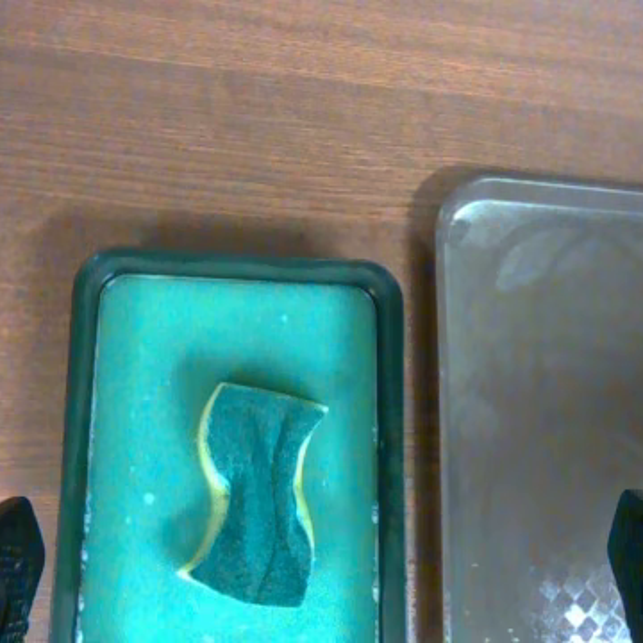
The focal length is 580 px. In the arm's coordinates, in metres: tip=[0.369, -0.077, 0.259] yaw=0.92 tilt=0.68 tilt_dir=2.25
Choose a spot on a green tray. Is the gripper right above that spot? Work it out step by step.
Green tray: at (120, 261)
Going straight down, the gripper lands at: (246, 464)
Offset right in the image ~ -0.078 m
Offset up in the image ~ 0.116 m
Image right, in the arm's axes = (cos(yaw), sin(yaw)) = (cos(0.92), sin(0.92)) = (0.606, 0.796)
Image up, in the arm's axes = (-sin(yaw), cos(yaw)) = (-0.796, 0.606)
Move = offset right * image right + offset up * image up = -0.078 * (0.606, 0.796) + 0.116 * (-0.796, 0.606) = (-0.140, 0.008) m
Goal = tip + move = (0.369, -0.077) + (-0.140, 0.008) = (0.229, -0.069) m
Distance to move = sqrt((-0.140)**2 + 0.008**2) = 0.140 m
Lined up (within 0.02 m)? 0.140 >= 0.02, so no
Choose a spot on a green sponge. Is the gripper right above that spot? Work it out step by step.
Green sponge: at (250, 561)
Going straight down, the gripper lands at: (246, 464)
Offset right in the image ~ 0.004 m
Offset up in the image ~ -0.053 m
Image right, in the arm's axes = (cos(yaw), sin(yaw)) = (cos(0.92), sin(0.92)) = (0.606, 0.796)
Image up, in the arm's axes = (-sin(yaw), cos(yaw)) = (-0.796, 0.606)
Move = offset right * image right + offset up * image up = 0.004 * (0.606, 0.796) + (-0.053) * (-0.796, 0.606) = (0.045, -0.029) m
Goal = tip + move = (0.369, -0.077) + (0.045, -0.029) = (0.414, -0.106) m
Distance to move = sqrt(0.045**2 + (-0.029)**2) = 0.054 m
Lined up (within 0.02 m)? 0.054 >= 0.02, so no
